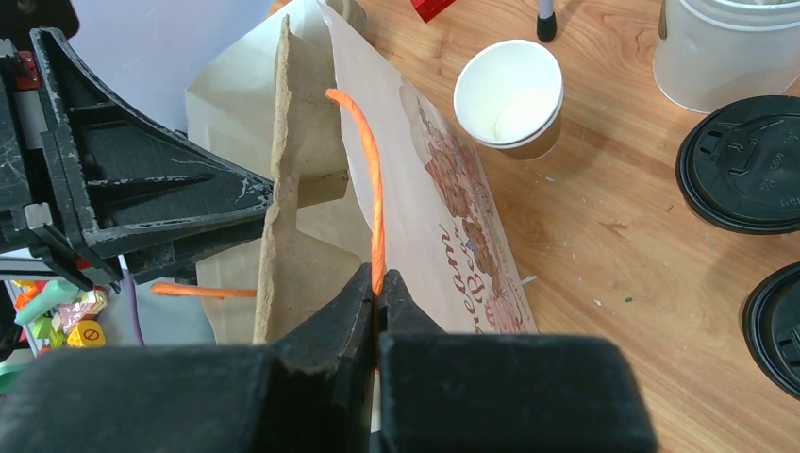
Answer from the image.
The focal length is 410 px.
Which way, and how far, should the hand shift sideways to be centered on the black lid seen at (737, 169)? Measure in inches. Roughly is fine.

9 inches to the right

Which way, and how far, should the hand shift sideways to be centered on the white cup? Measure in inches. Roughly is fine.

4 inches to the right

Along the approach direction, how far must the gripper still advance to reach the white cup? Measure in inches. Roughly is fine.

9 inches

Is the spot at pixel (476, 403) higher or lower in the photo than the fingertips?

lower

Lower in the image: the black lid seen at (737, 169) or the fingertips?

the fingertips

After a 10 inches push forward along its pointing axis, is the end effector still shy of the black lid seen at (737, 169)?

no

